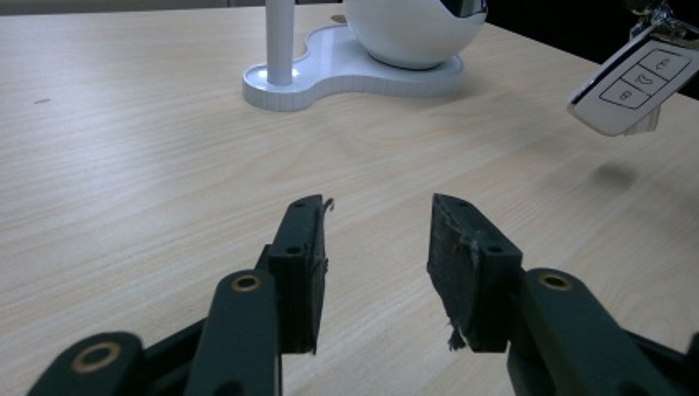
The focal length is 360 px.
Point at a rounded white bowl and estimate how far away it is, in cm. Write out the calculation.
Position in the image: (411, 33)
Opposite edges: (353, 34), (477, 34)
Size in the image = 477 - 353 = 124 px
Actual size ≈ 11.1 cm
Distance = focal length * actual size / size in the image = 360 * 11.1 / 124 = 32.2 cm
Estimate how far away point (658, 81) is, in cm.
21.3
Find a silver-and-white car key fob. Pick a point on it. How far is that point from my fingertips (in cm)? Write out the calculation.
Where the fingertips would meet: at (380, 221), depth ≈ 11.4 cm
Silver-and-white car key fob: at (615, 103), depth ≈ 22.8 cm
Ahead = object depth - fingertip depth = 22.8 - 11.4 = 11.4 cm
Right of the fingertips ≈ 16.1 cm
Down from the fingertips ≈ -6.8 cm
Distance = sqrt(ahead^2 + right^2 + down^2) = sqrt(11.4^2 + 16.1^2 + (-6.8)^2) = 20.9 cm
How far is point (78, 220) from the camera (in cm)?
16.7
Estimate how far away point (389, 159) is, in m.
0.25
